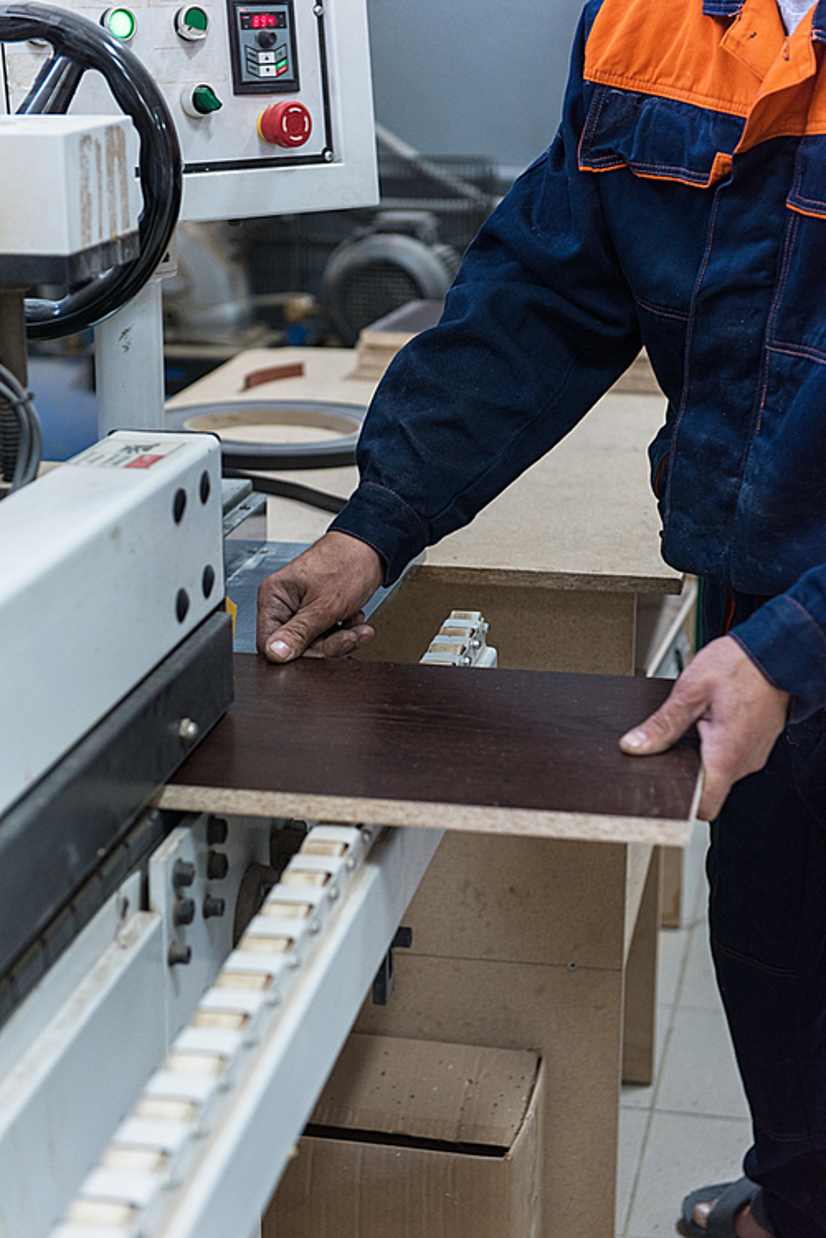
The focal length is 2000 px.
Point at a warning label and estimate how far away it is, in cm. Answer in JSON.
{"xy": [126, 453], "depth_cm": 167.8}
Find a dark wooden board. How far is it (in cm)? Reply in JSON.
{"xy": [440, 738], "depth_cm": 173.1}
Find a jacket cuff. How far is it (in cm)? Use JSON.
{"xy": [384, 526], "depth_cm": 215.5}
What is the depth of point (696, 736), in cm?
174.5
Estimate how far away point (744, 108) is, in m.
1.993
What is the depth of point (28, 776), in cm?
145.9
